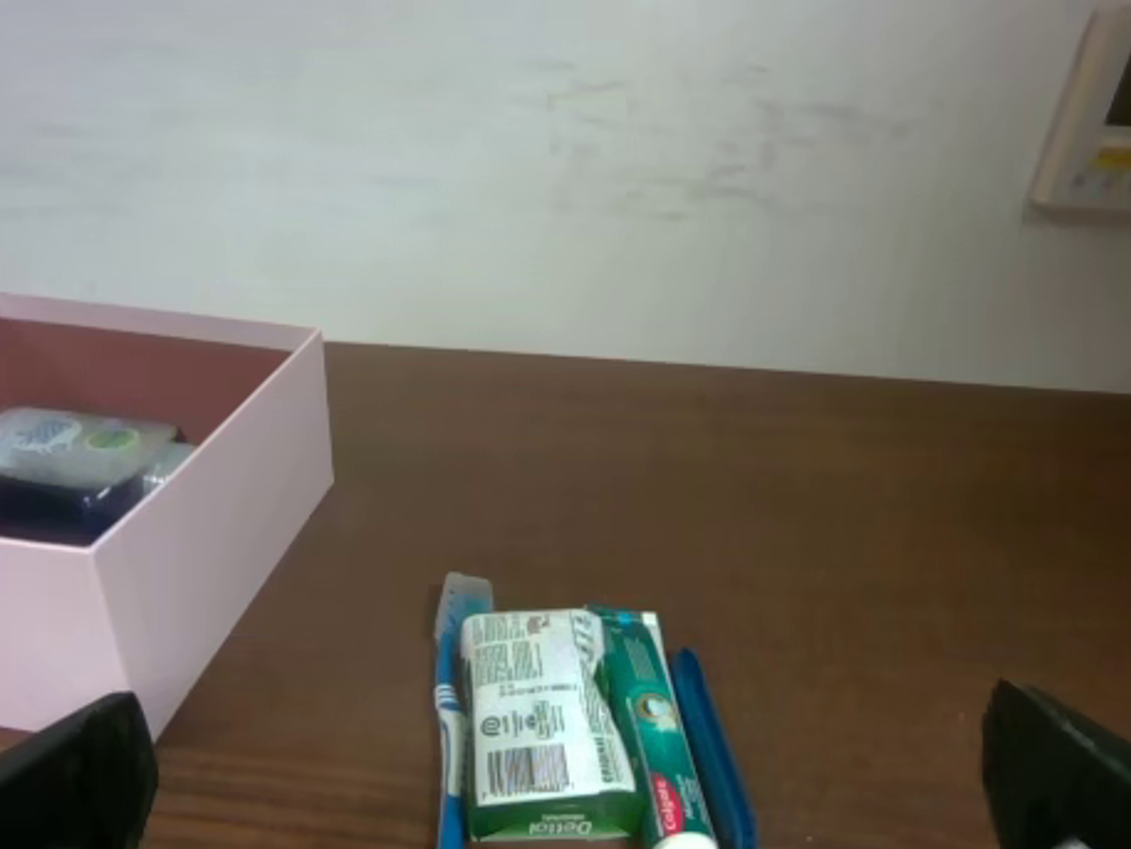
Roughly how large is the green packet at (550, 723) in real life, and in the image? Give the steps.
Actual span ≈ 8.3 cm
Edge pixels: (547, 612), (555, 838)
Span in the image = √((555 - 547)² + (838 - 612)²) = 226 px
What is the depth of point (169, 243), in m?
0.59
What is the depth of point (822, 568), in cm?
41.0
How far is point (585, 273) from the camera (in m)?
0.60
